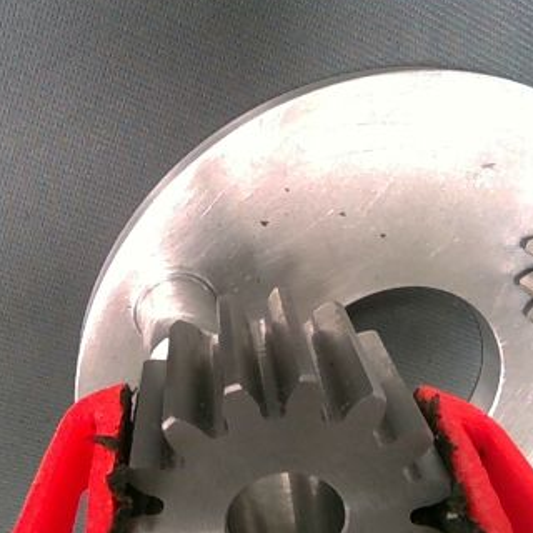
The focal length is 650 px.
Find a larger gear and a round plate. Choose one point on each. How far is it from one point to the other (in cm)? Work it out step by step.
Larger gear: pixel (287, 460), depth ≈ 7.8 cm
Round plate: pixel (353, 189), depth ≈ 12.8 cm
Gap across the image ≈ 4.2 cm
Depth gap = 12.8 - 7.8 = 5.0 cm
Distance = sqrt(gap across the image^2 + depth gap^2) = sqrt(4.2^2 + 5.0^2) = 6.5 cm
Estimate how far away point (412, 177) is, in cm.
12.9
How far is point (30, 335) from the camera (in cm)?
13.4
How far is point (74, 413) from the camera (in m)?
0.086
